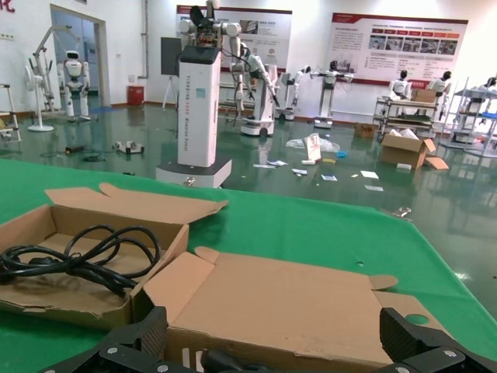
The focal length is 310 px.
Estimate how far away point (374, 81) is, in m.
6.467
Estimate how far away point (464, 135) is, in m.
5.867
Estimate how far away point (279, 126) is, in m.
6.856
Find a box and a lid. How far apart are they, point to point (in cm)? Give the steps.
Box: pixel (63, 297), depth ≈ 38.1 cm
Lid: pixel (132, 203), depth ≈ 61.3 cm
Offset in the image plane ≈ 10.6 cm
Depth offset = 61.3 − 38.1 = 23.2 cm
Total distance = √(offset in the image plane² + depth offset²) = √(10.6² + 23.2²) = 25.5 cm
